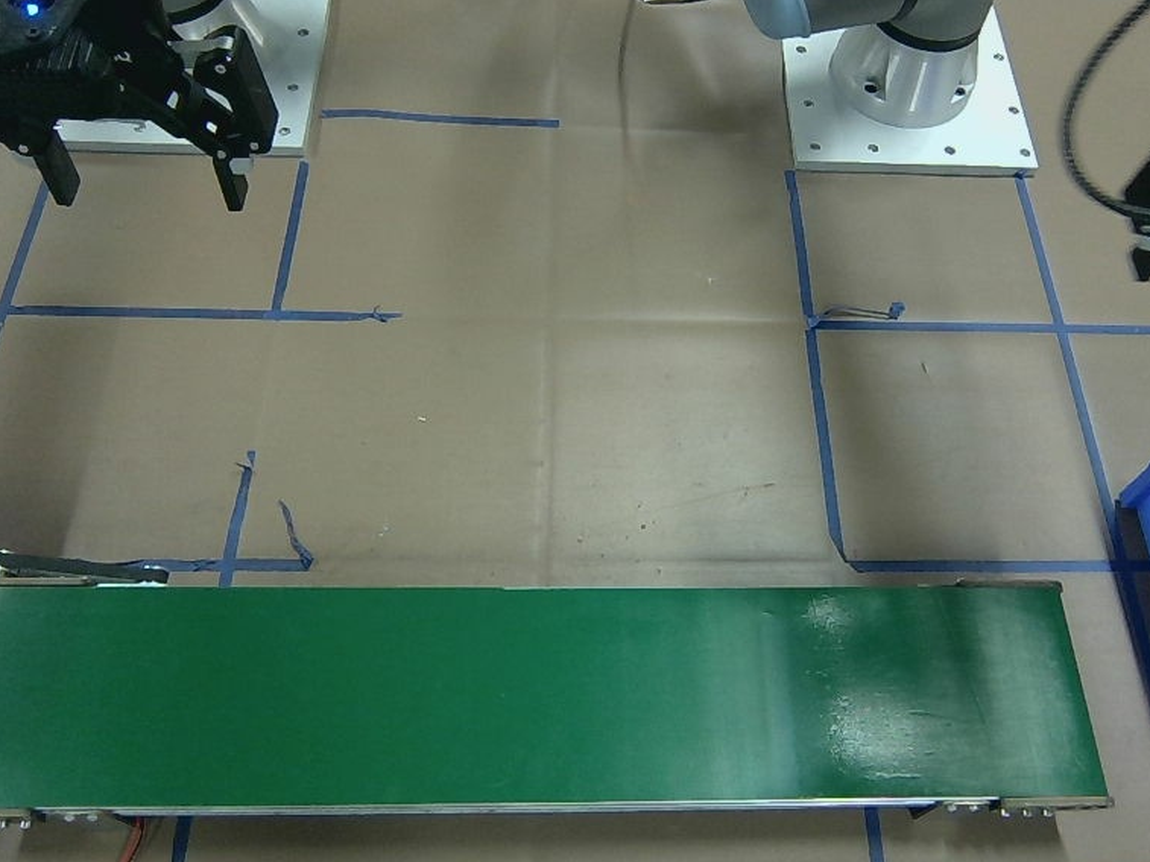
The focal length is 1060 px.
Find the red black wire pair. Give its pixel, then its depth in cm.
(139, 827), 73.3 cm
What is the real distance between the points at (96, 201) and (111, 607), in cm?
46.3
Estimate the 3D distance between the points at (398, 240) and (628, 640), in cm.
46.7
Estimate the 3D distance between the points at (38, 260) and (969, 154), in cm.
91.3
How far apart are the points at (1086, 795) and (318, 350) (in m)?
0.706
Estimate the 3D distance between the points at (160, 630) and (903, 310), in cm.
68.5
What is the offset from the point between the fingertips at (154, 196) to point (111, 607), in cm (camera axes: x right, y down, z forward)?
-10.1, 25.8, 15.8
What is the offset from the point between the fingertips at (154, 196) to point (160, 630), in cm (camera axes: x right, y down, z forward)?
-6.6, 27.3, 15.5
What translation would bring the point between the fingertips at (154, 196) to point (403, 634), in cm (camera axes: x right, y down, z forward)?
10.4, 27.8, 16.2
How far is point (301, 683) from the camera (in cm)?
73.2
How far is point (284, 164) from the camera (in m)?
1.050
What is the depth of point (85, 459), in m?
0.880
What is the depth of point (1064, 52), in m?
1.195
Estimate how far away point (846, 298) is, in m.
1.000
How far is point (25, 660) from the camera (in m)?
0.727
